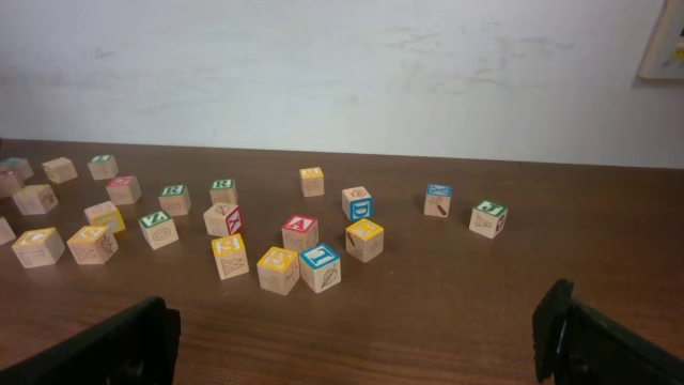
Prompt: How far back is the point at (75, 154) relative to the point at (603, 368), as seen by the camera (centimeters)? Round it.
Response: 60

Prompt: which of the point at (136, 365) and the point at (519, 134) does the camera see from farther away
Response: point at (519, 134)

Prompt: Compute the norm of the vector from the point at (75, 154) to the point at (603, 368). I need it in centimeters. Round it.
Response: 84

Prompt: Estimate the distance between the camera and the point at (138, 280). I need it in centimeters. Round it.
Response: 36

